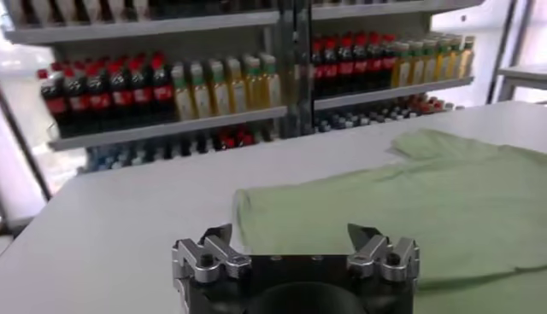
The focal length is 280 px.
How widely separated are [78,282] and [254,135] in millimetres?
1032

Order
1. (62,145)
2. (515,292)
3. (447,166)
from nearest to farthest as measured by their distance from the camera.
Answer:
(515,292) → (447,166) → (62,145)

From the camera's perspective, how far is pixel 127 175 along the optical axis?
0.562 m

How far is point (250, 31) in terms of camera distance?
4.371 ft

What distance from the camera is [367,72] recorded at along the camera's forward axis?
124.2 centimetres

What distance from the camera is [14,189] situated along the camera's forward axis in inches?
64.47

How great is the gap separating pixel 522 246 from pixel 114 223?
544 mm

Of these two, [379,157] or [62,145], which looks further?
[62,145]

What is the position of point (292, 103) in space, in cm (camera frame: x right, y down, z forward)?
(7.7, -23.1, 113.2)

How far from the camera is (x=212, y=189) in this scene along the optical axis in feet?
1.620

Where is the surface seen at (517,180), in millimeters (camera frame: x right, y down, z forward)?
(393, 31, 450)

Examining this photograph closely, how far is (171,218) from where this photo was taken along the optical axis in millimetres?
429

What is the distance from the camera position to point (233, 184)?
504 mm

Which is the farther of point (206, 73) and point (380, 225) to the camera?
point (206, 73)

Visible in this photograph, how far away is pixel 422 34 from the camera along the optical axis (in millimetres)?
1494

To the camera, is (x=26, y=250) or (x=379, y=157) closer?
(x=26, y=250)

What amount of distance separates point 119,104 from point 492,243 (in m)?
1.112

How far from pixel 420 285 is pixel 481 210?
18.3 centimetres

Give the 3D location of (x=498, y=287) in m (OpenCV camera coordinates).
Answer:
(0.229, 0.128, 0.284)

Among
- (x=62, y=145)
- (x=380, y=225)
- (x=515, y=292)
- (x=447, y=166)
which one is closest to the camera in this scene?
(x=515, y=292)

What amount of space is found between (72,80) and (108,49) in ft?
1.059

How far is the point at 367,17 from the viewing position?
1.461m

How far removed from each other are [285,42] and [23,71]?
4.143 feet
